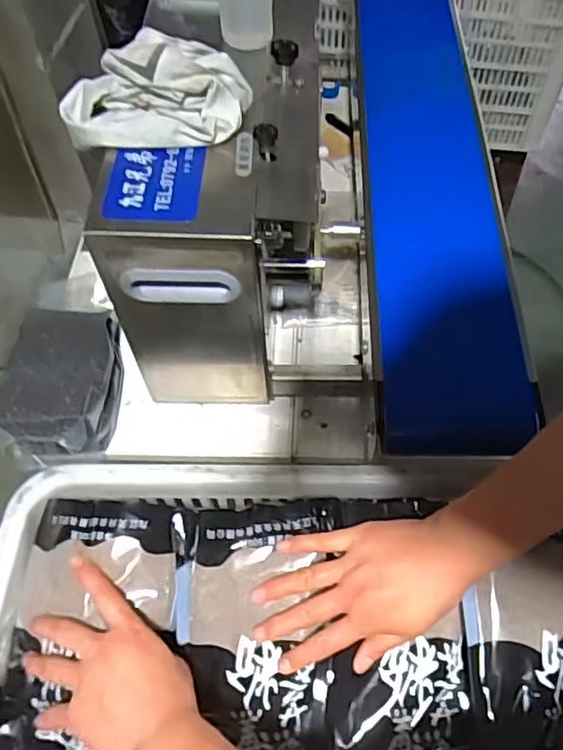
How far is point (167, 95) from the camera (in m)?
0.471
